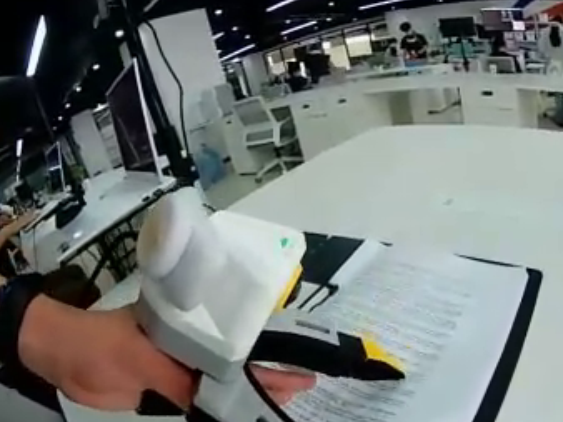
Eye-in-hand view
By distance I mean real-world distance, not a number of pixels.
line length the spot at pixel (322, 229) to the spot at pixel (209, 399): 16.6 inches
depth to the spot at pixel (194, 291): 5.5 inches
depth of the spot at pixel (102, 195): 32.4 inches
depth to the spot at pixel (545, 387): 7.4 inches
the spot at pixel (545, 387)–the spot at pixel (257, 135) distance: 135.3 inches
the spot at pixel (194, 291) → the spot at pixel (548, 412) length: 10.0 inches
